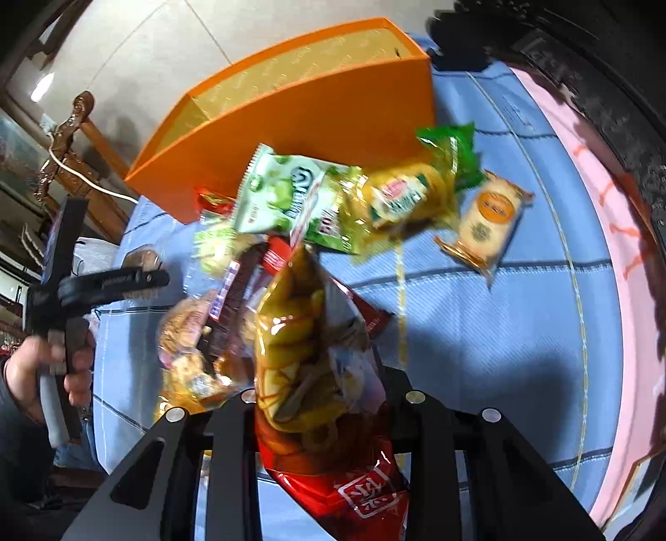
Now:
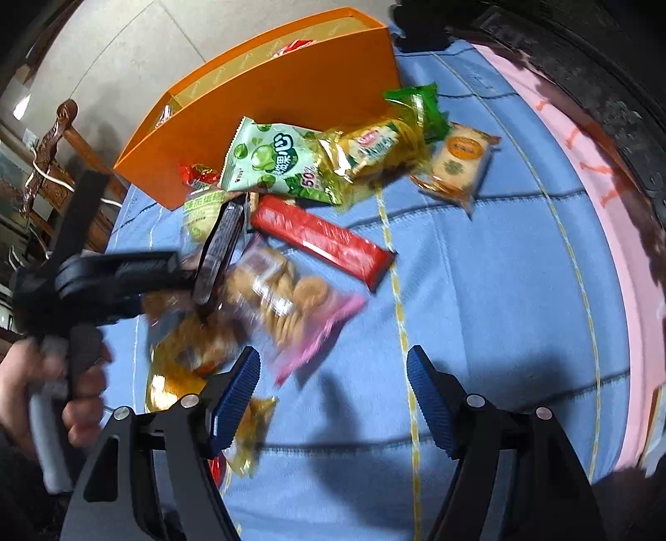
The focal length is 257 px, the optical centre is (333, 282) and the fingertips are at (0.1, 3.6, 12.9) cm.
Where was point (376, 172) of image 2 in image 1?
[399, 226]
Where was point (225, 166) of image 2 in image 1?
[239, 200]
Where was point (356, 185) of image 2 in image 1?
[376, 236]
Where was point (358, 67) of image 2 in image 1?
[388, 100]
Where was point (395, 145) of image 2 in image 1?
[422, 202]
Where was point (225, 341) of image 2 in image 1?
[237, 378]
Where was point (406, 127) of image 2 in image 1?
[437, 176]
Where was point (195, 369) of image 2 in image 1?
[205, 397]
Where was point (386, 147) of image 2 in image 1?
[412, 203]
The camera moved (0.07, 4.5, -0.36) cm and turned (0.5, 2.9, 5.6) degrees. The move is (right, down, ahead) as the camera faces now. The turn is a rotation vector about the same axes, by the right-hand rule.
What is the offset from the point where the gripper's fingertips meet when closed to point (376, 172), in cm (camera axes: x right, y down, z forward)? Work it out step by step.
In image 1: (399, 226)
Lens distortion: too large to triangulate
Depth by eye ≈ 19.3 cm
Right of the camera ≈ 3.6 cm
Down from the camera ≈ -8.9 cm
Offset = (right, down, depth) − fingertips = (3.6, -8.9, 19.3) − (0.1, 3.6, 12.9) = (3.5, -12.5, 6.4) cm
Is that point where the fingertips would close? no
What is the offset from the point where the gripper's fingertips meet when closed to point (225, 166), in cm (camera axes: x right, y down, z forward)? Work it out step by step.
In image 1: (239, 200)
Lens distortion: too large to triangulate
Depth by eye ≈ 19.5 cm
Right of the camera ≈ -9.4 cm
Down from the camera ≈ -10.2 cm
Offset = (right, down, depth) − fingertips = (-9.4, -10.2, 19.5) − (0.1, 3.6, 12.9) = (-9.5, -13.8, 6.6) cm
Is that point where the fingertips would close? no
